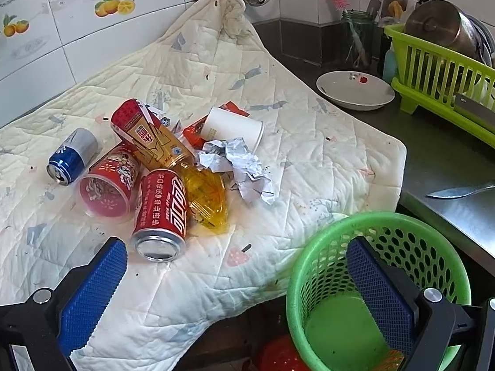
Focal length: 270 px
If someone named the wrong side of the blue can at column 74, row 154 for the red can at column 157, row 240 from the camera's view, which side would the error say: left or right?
left
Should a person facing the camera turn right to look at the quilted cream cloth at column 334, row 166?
no
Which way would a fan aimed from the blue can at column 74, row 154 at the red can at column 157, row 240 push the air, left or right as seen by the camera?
right
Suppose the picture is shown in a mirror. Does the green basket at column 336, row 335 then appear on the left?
yes
